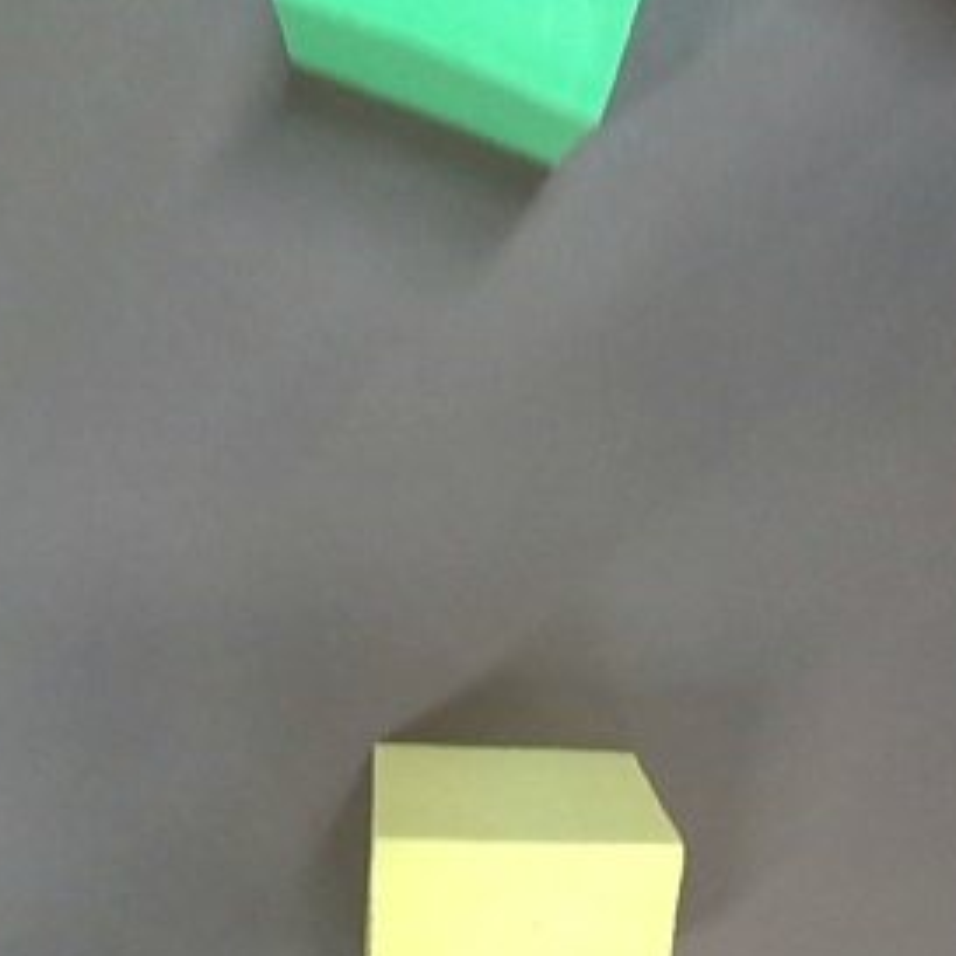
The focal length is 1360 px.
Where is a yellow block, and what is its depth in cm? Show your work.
Location: (520, 929)
Opposite edges: (365, 927), (673, 938)
Size in the image = √((673 − 365)² + (938 − 927)²) = 308 px
True size ≈ 6.1 cm
Distance = focal length × true size / size in the image = 1360 × 6.1 / 308 = 26.9 cm
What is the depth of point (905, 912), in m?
0.346
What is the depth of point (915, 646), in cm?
33.0
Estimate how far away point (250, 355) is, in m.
0.294
